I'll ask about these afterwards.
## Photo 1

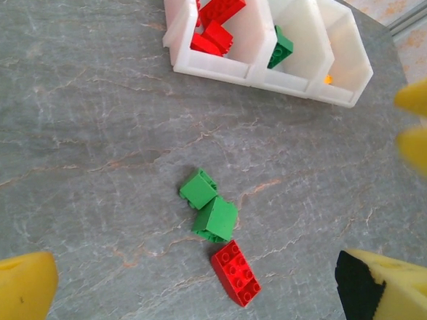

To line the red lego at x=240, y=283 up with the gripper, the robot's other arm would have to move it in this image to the left.
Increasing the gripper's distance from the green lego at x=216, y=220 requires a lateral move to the left.
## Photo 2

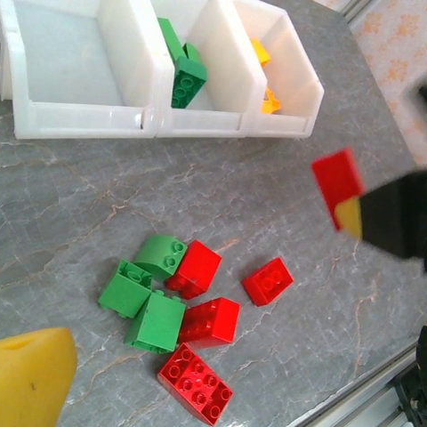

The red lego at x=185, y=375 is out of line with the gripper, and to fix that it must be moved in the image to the right.
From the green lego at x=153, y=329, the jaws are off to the right as seen in the photo.
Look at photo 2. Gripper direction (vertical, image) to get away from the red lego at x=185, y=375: up.
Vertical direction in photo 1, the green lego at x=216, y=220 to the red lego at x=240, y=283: down.
